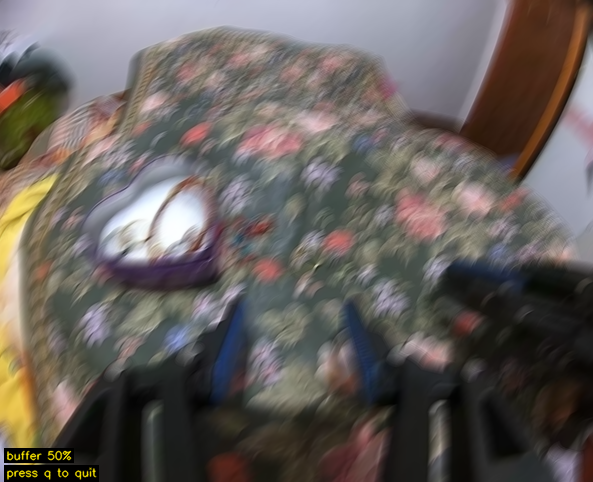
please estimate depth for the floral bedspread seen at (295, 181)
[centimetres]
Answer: Approximately 20.7 centimetres
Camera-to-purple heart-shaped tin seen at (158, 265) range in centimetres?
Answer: Approximately 13.0 centimetres
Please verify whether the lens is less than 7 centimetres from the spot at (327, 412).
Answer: No
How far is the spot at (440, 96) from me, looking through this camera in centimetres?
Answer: Approximately 158.7 centimetres
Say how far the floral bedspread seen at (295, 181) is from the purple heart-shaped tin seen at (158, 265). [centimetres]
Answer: Approximately 12.7 centimetres
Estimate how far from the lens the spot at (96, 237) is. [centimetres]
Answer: Approximately 13.6 centimetres
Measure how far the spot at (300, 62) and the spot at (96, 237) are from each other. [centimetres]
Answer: Approximately 66.4 centimetres
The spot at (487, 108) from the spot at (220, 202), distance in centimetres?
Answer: Approximately 220.3 centimetres
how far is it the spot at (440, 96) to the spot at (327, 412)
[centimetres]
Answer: Approximately 226.9 centimetres
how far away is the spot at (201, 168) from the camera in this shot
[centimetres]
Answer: Approximately 21.0 centimetres
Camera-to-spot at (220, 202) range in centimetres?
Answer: Approximately 20.2 centimetres
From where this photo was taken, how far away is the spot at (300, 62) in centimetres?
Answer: Approximately 56.7 centimetres
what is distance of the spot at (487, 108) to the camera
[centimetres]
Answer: Approximately 137.3 centimetres
